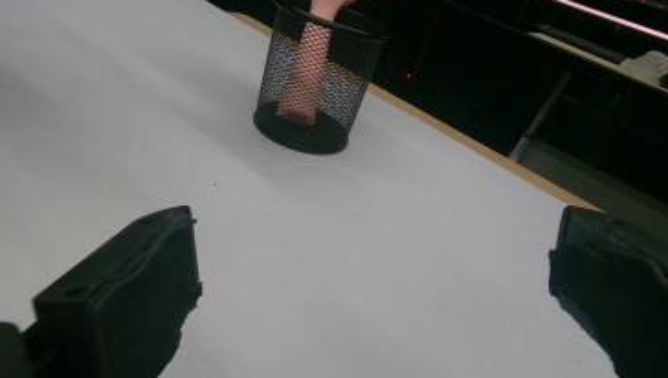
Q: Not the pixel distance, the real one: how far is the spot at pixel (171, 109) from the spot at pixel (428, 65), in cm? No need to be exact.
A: Approximately 176 centimeters.
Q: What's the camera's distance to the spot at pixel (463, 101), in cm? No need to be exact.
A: 177 centimeters from the camera.
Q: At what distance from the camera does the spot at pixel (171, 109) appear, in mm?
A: Its depth is about 308 millimeters.
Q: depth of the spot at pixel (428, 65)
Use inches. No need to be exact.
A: It's about 74 inches away.
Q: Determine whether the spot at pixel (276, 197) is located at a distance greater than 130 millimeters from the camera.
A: Yes.
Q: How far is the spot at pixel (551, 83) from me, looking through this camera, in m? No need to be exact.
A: About 1.51 meters from the camera.
